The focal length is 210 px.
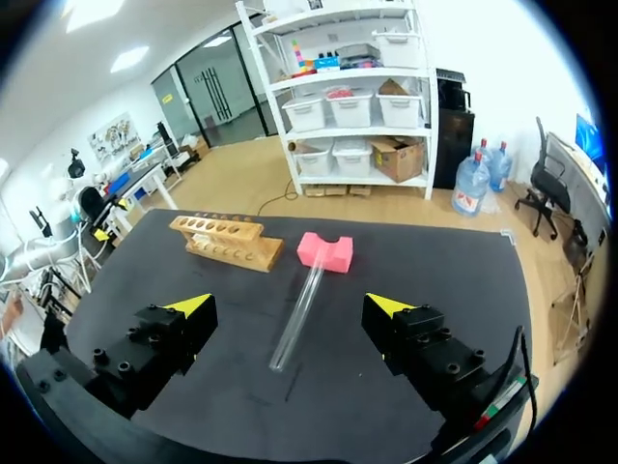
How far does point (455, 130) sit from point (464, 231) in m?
1.352

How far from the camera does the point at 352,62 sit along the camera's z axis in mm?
1020

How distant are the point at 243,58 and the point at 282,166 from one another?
7.261 feet

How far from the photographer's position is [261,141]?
334.0 centimetres

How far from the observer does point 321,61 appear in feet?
3.334

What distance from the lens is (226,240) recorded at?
0.406 m

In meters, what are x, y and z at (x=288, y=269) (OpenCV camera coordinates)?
(-0.013, 0.076, 0.345)

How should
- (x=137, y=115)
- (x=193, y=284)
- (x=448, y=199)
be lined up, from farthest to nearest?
(x=137, y=115)
(x=448, y=199)
(x=193, y=284)

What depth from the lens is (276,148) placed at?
9.480 ft

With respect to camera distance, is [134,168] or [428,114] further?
[134,168]

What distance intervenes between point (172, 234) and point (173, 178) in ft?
11.537

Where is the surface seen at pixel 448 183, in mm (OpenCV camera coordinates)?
(1299, -355, 1353)

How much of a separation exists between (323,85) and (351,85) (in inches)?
9.53

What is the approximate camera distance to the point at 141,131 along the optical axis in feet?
10.888

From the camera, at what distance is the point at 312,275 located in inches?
12.38

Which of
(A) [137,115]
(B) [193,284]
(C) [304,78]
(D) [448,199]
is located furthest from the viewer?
(A) [137,115]

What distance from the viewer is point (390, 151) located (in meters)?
1.197

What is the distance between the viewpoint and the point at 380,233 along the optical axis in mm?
350

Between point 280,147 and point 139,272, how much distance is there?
9.086ft

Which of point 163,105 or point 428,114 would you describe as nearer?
point 428,114

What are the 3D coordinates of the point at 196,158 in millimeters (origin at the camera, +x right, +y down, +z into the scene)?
(-1942, -1312, 3525)

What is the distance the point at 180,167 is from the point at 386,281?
3.933 meters
